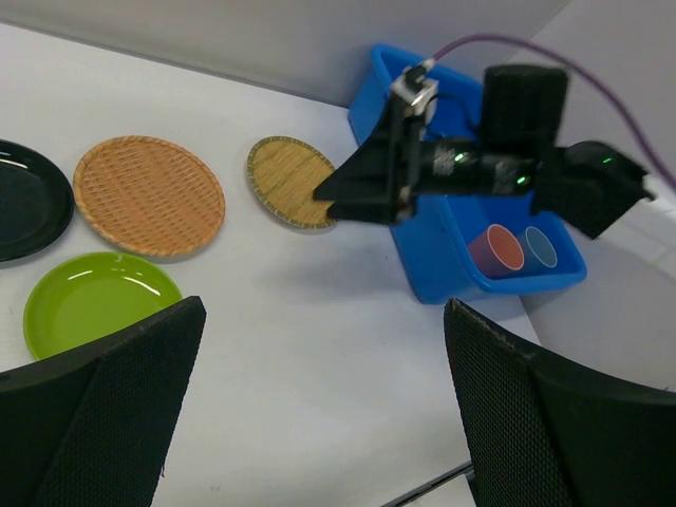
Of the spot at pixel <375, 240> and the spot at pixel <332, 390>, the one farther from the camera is the spot at pixel <375, 240>.
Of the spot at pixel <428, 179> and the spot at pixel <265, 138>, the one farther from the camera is the spot at pixel <265, 138>.
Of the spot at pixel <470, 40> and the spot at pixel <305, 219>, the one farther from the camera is the spot at pixel <470, 40>.
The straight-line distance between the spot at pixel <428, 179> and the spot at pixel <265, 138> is 13.9 inches.
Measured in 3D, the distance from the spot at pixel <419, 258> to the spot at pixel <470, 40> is 18.3 inches.
